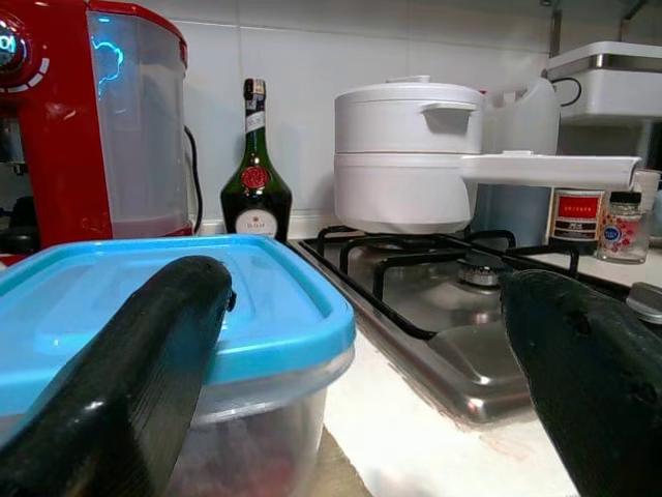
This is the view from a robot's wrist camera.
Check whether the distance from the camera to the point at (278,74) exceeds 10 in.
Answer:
Yes
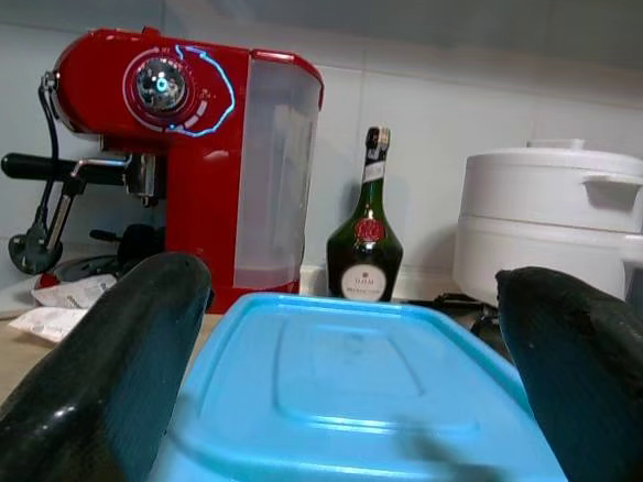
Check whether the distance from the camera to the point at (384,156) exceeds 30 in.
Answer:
No
